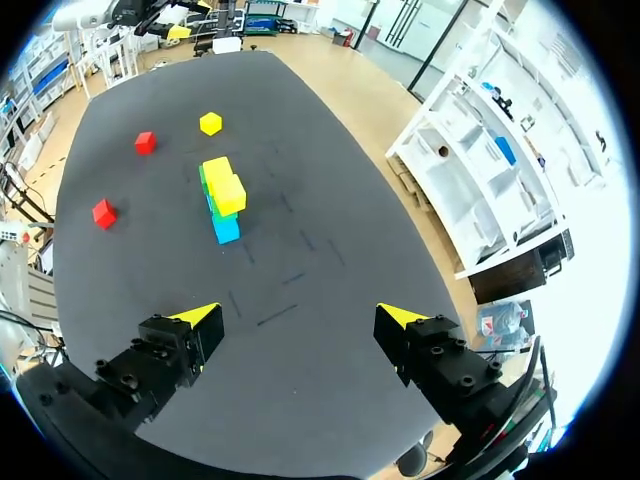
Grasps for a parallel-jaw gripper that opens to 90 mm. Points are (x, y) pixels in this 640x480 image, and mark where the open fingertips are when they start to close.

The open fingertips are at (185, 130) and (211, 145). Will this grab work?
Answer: No

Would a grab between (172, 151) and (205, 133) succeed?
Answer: No

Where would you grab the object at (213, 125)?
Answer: [[195, 136], [226, 119]]

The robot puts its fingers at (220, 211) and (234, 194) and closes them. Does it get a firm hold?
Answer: No

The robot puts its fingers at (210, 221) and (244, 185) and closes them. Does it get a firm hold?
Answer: Yes

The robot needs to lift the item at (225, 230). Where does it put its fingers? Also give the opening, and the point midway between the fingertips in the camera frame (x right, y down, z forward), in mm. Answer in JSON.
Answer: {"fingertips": [[202, 203], [247, 190]], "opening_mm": 57, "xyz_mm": [-97, -44, 237]}

